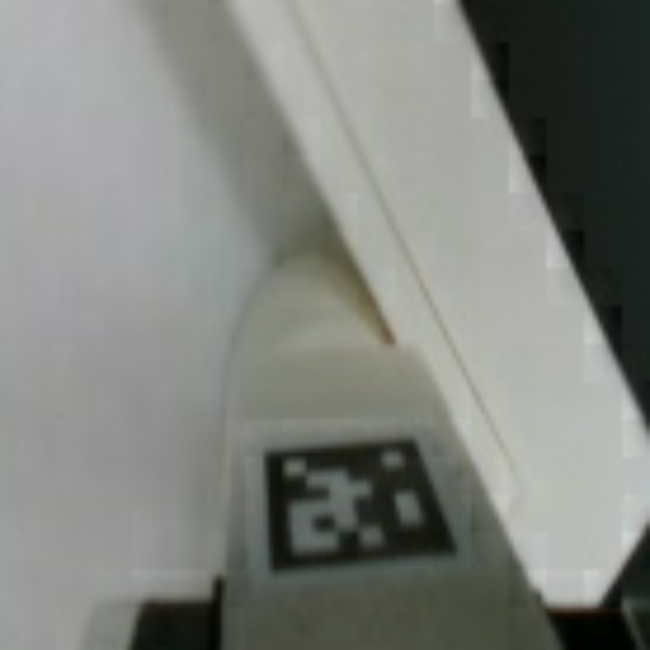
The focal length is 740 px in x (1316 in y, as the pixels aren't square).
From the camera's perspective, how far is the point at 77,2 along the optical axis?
131mm

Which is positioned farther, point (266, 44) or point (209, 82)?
point (209, 82)

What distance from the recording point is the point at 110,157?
136mm

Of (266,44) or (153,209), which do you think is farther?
(153,209)

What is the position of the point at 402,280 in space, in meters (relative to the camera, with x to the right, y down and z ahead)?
(0.013, -0.004, 0.120)

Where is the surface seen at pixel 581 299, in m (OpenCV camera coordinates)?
(0.043, -0.002, 0.125)

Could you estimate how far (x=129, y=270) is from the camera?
140 mm

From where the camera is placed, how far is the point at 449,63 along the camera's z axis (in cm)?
11.5

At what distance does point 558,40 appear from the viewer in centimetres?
14.7

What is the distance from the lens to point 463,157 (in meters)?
0.118

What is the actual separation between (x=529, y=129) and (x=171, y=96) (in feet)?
0.233

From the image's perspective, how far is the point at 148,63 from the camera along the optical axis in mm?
134

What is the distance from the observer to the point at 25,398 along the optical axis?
0.142 metres

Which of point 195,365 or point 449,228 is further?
point 195,365

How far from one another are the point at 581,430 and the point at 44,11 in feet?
0.337

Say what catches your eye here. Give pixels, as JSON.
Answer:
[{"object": "leg", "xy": [365, 449]}]

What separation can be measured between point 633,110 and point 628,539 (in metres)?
0.050
